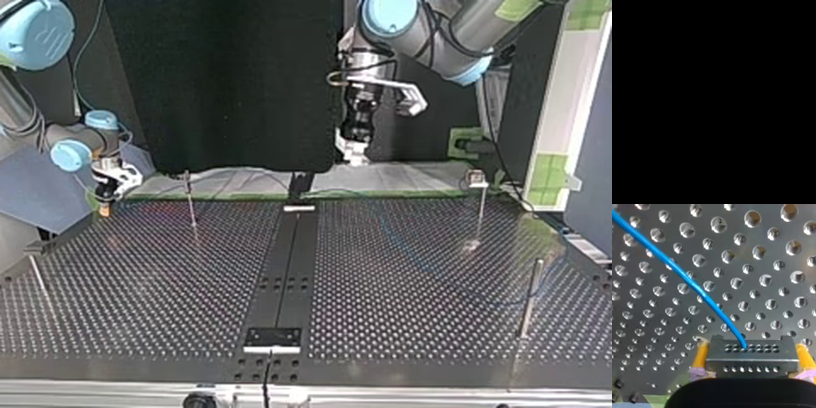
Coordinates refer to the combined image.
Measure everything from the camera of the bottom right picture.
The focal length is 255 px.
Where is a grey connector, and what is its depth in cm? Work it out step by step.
Pixel: (753, 362)
Endpoints: (706, 357), (798, 357)
Size in pixels = 798 − 706 = 92 px
Real size ≈ 4.3 cm
Depth = focal length × real size ÷ size in pixels = 255 × 4.3 ÷ 92 = 11.9 cm
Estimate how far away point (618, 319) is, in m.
0.216
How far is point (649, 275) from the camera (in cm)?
17.9
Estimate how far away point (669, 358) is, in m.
0.241
